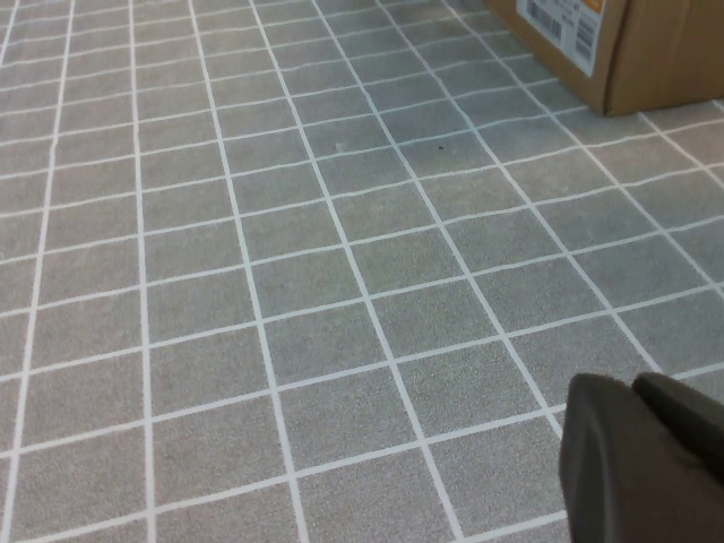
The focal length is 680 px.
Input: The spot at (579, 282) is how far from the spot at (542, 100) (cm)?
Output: 16.3 centimetres.
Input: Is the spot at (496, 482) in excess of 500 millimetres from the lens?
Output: No.
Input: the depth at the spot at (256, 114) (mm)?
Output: 429 millimetres.
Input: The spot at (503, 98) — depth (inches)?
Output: 16.7 inches.
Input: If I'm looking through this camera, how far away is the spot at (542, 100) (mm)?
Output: 422 millimetres.
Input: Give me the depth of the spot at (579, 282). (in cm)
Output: 30.4 centimetres.
